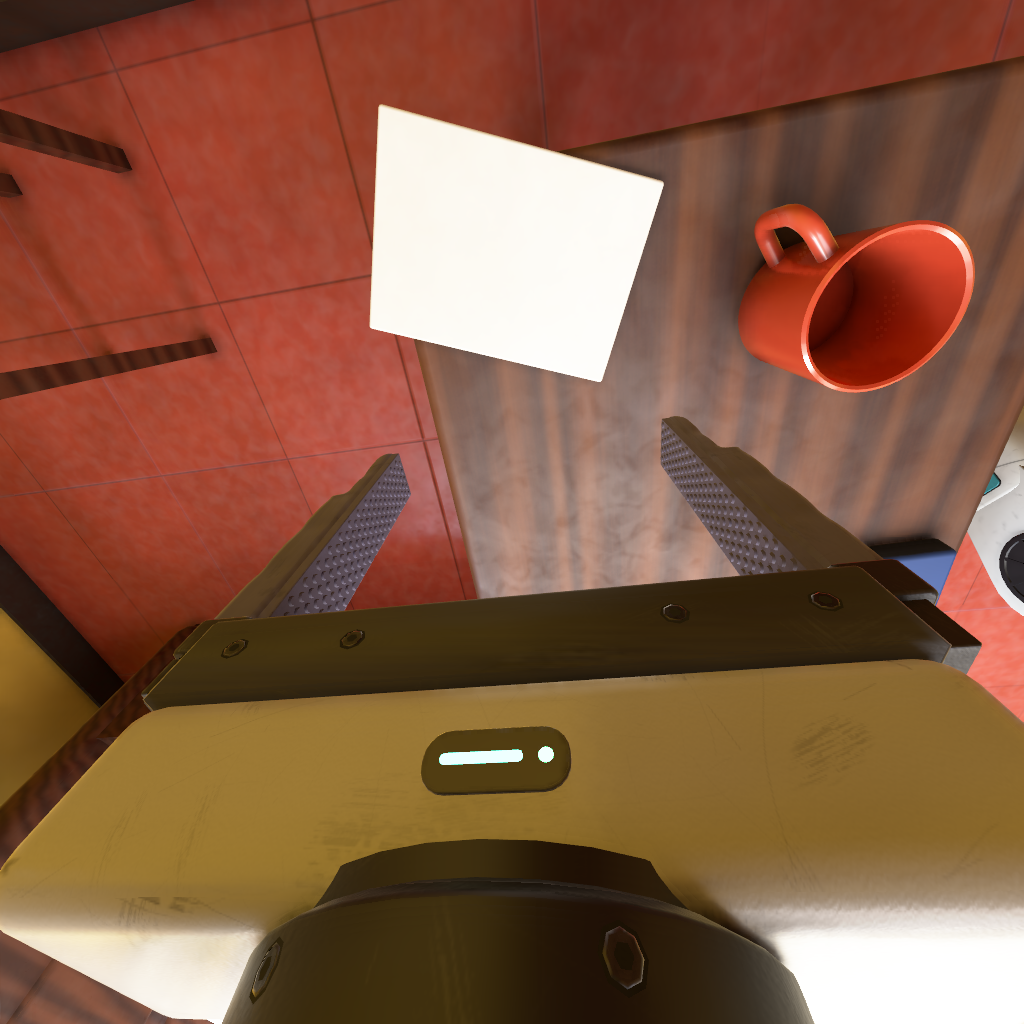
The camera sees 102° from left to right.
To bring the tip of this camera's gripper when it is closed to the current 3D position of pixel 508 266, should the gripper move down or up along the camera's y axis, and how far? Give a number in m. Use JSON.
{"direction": "up", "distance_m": 0.160}

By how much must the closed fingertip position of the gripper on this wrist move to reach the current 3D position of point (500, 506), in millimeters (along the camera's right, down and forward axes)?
(-20, 21, 214)

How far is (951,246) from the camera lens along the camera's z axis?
0.737 feet

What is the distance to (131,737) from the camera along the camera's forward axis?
0.209ft

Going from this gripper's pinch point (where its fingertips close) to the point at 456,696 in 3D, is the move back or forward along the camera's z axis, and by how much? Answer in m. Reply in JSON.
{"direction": "back", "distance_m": 0.145}

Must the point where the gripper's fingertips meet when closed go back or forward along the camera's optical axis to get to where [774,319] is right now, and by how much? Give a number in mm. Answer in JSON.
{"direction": "forward", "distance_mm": 67}

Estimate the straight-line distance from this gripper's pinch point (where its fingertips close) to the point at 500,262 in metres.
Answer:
0.195

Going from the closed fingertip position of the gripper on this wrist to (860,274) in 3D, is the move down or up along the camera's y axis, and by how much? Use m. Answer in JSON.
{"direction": "up", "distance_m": 0.146}

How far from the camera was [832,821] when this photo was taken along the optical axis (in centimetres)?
4.2

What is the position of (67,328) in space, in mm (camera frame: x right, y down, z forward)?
(-1160, -479, 1069)

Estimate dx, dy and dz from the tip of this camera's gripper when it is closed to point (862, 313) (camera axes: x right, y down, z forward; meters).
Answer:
(0.251, -0.120, 0.097)

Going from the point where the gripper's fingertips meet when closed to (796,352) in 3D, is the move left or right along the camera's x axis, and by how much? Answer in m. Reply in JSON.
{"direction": "right", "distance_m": 0.170}

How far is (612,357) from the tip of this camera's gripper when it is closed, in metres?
0.190

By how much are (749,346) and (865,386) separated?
0.090m

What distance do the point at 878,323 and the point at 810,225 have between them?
0.111 metres

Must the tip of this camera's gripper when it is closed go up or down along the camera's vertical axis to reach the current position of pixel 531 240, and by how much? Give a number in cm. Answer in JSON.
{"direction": "up", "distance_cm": 17.4}

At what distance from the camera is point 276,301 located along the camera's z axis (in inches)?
40.06

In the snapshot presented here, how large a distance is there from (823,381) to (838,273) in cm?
11.7

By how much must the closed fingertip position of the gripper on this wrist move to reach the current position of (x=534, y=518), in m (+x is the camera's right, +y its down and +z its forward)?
(0.015, 0.034, 0.219)

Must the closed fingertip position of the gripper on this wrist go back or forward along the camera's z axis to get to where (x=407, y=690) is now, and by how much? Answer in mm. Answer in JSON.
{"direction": "back", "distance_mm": 139}
